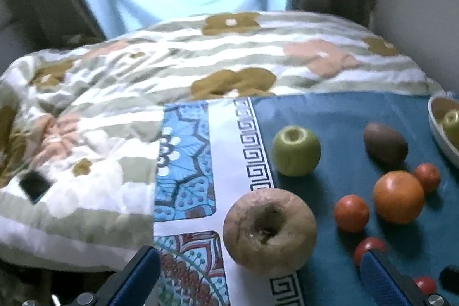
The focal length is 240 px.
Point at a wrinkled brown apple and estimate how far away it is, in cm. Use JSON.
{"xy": [270, 232], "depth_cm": 16.6}
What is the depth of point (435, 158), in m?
0.286
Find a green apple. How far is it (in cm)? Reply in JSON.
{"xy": [296, 151], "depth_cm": 22.5}
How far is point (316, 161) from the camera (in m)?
0.239
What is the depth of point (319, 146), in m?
0.237
